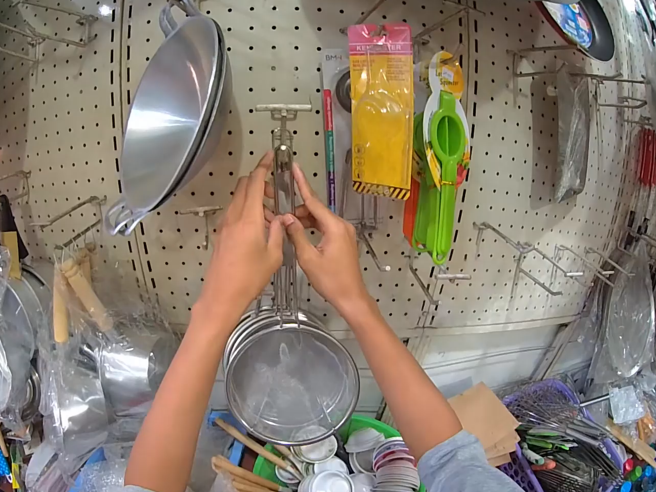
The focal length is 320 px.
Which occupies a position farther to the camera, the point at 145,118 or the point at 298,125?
the point at 298,125

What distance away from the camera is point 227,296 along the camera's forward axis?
27.1 cm

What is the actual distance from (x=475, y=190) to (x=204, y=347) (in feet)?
1.491

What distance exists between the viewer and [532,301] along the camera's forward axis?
23.09 inches

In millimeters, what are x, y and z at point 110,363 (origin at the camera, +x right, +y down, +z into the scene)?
(-316, 176, 362)

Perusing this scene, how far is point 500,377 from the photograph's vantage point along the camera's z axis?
2.508 ft

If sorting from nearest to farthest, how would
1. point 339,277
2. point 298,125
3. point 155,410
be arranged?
point 155,410 < point 339,277 < point 298,125

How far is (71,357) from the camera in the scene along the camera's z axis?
1.091 ft

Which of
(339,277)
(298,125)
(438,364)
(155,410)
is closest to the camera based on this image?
(155,410)

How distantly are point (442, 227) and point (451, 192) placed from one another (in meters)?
0.041

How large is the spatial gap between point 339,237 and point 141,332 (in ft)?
1.071

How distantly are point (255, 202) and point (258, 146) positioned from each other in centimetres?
15.8

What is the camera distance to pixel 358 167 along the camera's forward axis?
33.2 cm

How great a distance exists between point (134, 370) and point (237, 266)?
0.891 feet

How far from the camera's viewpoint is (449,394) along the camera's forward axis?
2.465ft

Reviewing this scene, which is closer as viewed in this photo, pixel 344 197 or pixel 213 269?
pixel 213 269

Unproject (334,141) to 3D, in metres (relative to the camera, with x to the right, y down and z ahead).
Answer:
(0.012, -0.139, 0.407)

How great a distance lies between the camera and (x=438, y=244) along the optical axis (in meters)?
0.348

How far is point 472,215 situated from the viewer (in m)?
0.494

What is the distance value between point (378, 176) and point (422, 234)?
0.336 feet

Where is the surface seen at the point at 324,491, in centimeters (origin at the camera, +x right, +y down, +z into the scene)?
(1.1, 43.1, 43.3)

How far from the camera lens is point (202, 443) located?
0.533 metres

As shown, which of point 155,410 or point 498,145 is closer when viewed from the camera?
point 155,410
